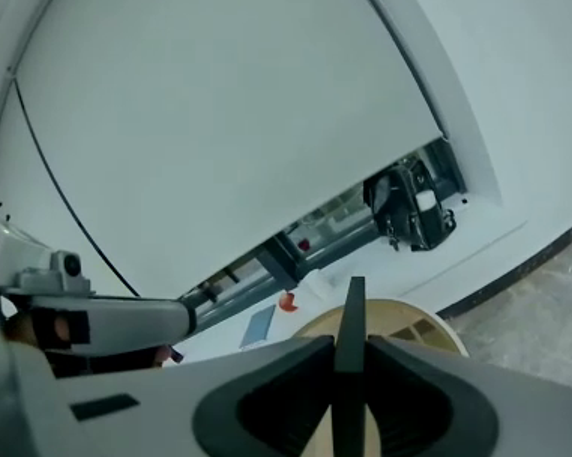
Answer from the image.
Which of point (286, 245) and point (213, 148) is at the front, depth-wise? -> Point (213, 148) is nearer the lens.
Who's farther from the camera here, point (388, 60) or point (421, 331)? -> I think point (388, 60).
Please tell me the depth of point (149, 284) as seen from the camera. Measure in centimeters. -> It's about 120.8 centimeters away.
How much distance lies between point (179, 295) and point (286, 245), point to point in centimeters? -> ~61.8 centimeters
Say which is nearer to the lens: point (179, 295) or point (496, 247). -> Point (496, 247), it seems.
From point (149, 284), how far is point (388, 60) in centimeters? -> I get 149.6 centimeters.
